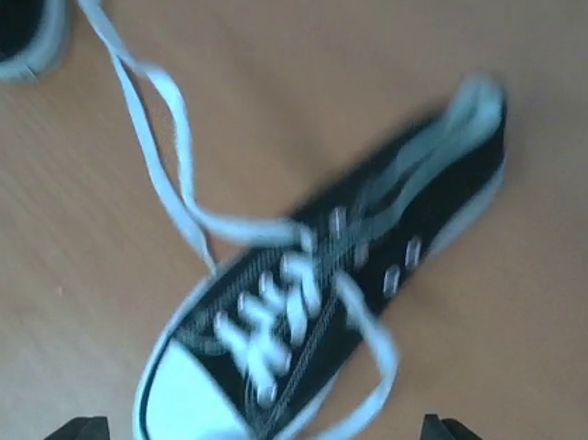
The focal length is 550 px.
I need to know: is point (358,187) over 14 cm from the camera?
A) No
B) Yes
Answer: B
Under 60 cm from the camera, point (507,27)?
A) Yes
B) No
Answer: A
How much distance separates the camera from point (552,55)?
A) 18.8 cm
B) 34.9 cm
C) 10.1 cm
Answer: B
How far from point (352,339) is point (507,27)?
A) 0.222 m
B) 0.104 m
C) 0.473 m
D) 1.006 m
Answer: A
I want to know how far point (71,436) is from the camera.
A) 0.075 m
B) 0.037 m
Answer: A
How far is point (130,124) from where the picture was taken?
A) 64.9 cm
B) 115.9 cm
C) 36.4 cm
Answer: C
